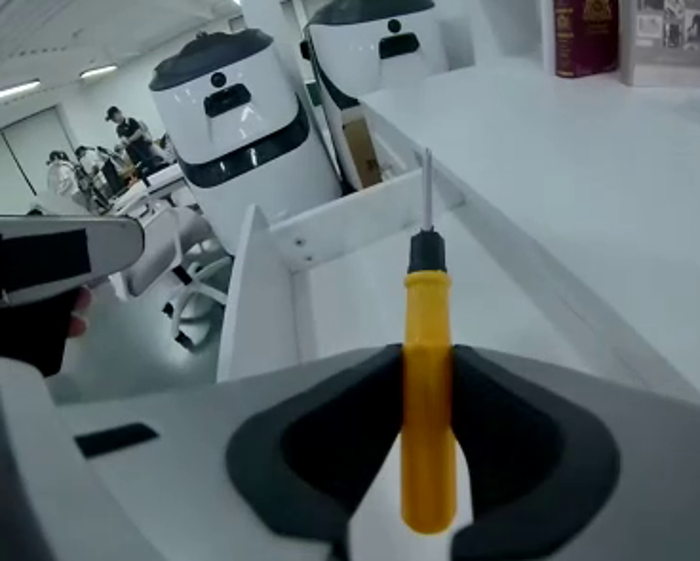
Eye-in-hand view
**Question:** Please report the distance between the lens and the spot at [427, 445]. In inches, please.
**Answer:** 4.2

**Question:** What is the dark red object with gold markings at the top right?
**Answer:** It looks like a book standing upright.

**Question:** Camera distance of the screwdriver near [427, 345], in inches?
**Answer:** 4.4

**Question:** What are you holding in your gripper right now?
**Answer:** I'm holding a screwdriver with a yellow handle.

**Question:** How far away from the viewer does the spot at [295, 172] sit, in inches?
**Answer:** 46.6

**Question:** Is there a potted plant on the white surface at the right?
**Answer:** No, there isn't.

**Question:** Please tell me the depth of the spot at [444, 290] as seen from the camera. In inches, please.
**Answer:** 4.5

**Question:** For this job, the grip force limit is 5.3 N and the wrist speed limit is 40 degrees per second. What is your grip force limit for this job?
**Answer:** The grip force limit is 5.3 N.

